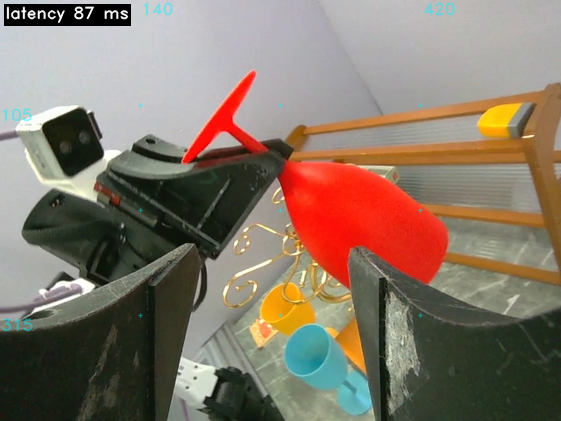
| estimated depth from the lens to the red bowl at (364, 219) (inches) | 8.7 |
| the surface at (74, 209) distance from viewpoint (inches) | 11.9 |
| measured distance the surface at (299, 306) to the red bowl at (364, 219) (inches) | 16.4 |
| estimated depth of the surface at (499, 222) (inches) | 19.5 |
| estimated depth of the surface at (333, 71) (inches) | 35.4 |
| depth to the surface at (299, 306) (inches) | 23.7 |
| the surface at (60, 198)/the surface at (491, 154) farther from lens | surface at (491, 154) |
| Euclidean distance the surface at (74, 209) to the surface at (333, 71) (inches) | 29.9 |
